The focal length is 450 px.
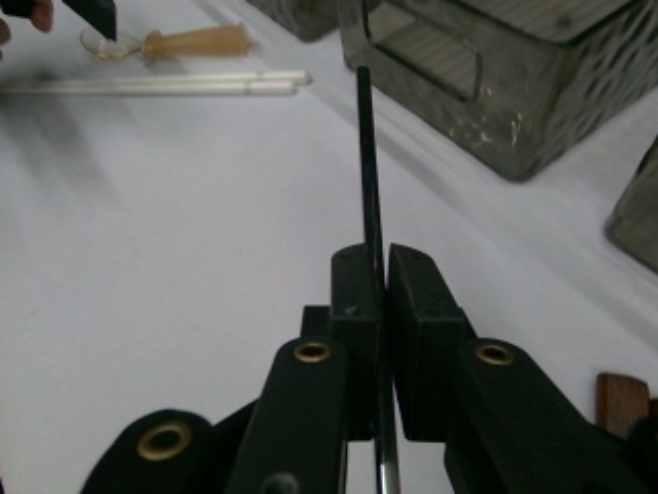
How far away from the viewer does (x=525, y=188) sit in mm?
220

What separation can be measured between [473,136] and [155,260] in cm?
17.4

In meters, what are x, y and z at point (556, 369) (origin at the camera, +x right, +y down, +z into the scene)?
(0.086, 0.046, 0.168)

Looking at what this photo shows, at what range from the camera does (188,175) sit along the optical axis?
10.25 inches

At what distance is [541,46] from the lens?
165mm

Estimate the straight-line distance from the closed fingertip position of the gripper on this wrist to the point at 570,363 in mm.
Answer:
106

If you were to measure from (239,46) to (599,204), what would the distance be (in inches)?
9.83

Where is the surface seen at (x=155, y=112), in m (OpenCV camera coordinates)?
(-0.117, -0.091, 0.301)

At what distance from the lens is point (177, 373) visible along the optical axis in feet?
0.626

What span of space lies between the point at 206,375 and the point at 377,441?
0.126 metres

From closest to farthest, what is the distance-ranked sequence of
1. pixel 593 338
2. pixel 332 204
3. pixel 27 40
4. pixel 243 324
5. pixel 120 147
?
pixel 593 338 → pixel 243 324 → pixel 332 204 → pixel 120 147 → pixel 27 40

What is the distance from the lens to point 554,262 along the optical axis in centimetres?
19.4

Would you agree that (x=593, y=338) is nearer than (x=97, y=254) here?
Yes

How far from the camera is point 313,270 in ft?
0.688

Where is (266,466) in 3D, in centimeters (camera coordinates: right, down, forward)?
(-0.7, 2.4, 4.8)

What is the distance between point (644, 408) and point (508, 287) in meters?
0.063

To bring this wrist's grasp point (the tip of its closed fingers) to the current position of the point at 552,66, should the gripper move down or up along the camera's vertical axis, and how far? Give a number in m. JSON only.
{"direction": "up", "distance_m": 0.075}

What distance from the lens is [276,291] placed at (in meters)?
0.206

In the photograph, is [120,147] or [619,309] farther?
[120,147]

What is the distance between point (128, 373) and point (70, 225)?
106 mm

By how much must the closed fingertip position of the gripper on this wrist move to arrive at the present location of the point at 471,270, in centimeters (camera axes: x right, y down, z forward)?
(5.3, 0.4, 8.5)

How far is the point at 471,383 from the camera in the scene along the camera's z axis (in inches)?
2.44

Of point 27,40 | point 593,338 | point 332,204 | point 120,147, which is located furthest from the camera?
point 27,40

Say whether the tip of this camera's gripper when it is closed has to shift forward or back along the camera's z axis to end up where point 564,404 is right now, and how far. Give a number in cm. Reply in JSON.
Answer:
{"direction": "back", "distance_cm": 5.5}

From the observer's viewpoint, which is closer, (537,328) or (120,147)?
(537,328)

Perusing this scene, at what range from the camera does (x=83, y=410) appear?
188mm

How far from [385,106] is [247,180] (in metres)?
0.094
